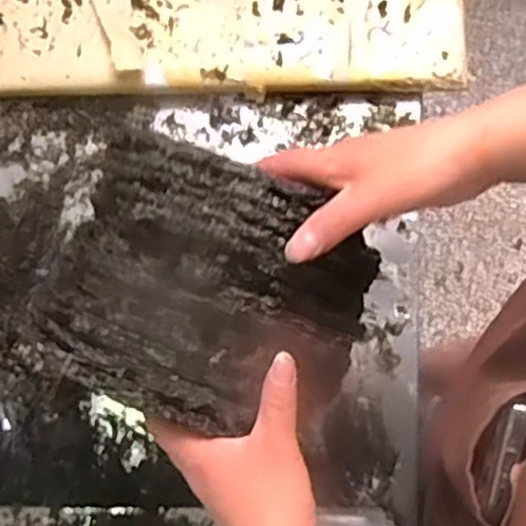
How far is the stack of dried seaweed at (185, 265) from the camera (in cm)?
42.1
